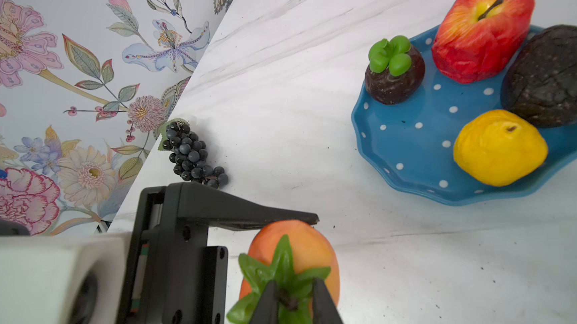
The sideways direction that takes the gripper away from the red apple is left.
Direction to move the gripper sideways, toward the yellow lemon: right.
Since the yellow lemon won't move, the blue dotted fruit bowl located at (407, 134) must go to the right in the image to meet it.
the blue dotted fruit bowl located at (407, 134) is the destination; in depth from the camera, the yellow lemon goes farther
In image terms, the vertical direction the blue dotted fruit bowl located at (407, 134) must move to reach the red apple is up.
the on-screen vertical direction for getting the red apple to the yellow lemon is down
